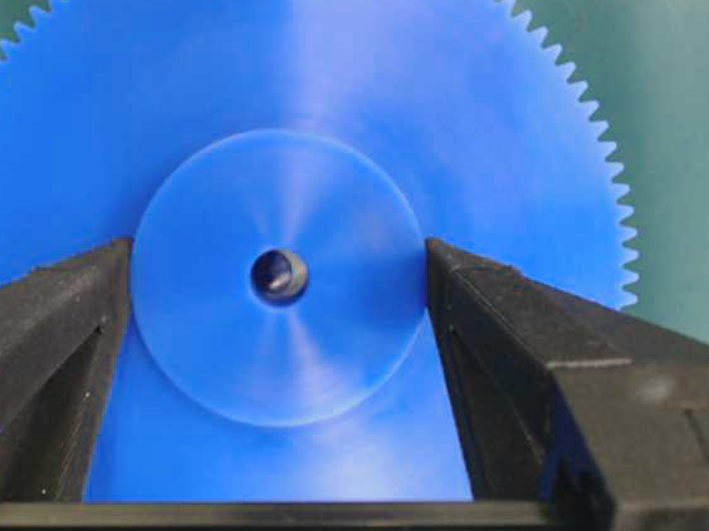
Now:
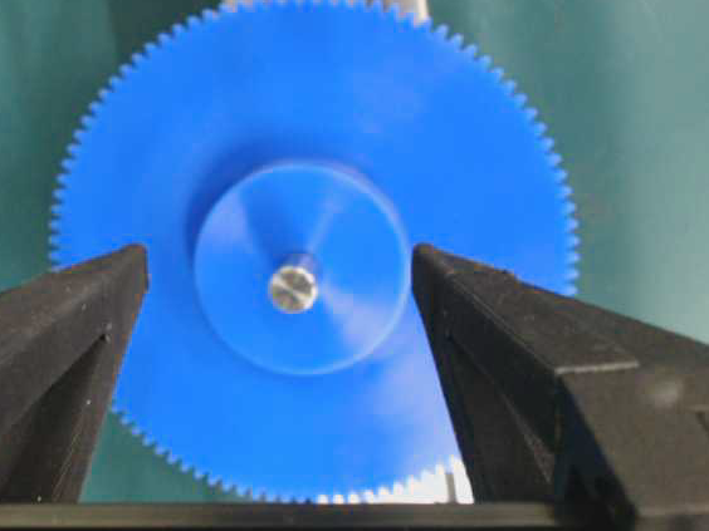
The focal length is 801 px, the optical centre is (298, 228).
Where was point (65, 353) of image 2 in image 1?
on the gripper
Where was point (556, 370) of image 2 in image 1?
on the gripper
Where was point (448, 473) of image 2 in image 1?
hidden
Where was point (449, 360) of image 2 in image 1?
on the gripper
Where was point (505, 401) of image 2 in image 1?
on the gripper
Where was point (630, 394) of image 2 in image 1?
on the gripper
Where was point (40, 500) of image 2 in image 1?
on the gripper
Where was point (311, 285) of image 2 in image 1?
moved
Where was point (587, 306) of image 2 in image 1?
on the gripper
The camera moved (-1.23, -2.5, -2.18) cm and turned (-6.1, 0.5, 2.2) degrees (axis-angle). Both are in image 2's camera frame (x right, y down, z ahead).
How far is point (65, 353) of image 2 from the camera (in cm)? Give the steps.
Same point in image 1: it moves with the camera, so can't triangulate
Depth by eye ≈ 12.3 cm
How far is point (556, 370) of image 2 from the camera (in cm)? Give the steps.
Same point in image 1: it moves with the camera, so can't triangulate
Depth by eye ≈ 9.5 cm
